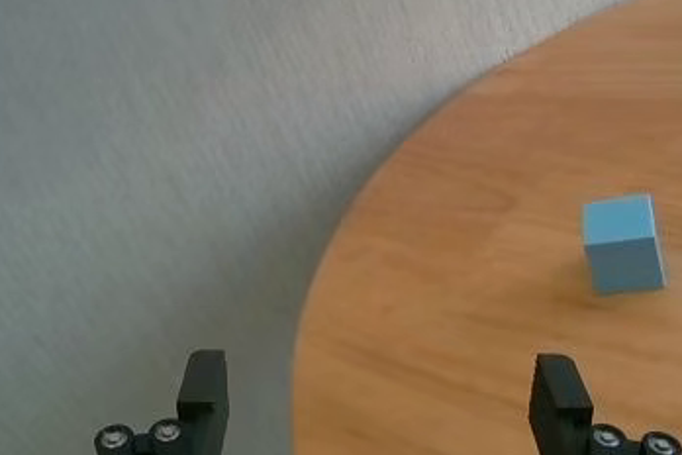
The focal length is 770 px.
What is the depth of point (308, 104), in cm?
53.3
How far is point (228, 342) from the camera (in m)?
0.584
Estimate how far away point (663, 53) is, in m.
0.496
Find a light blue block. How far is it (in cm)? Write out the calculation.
Location: (622, 236)
Opposite edges: (614, 198), (630, 291)
Apparent size = √((630 − 614)² + (291 − 198)²) = 94 px
Real size ≈ 4.2 cm
Distance = focal length × real size / apparent size = 770 × 4.2 / 94 = 34.4 cm
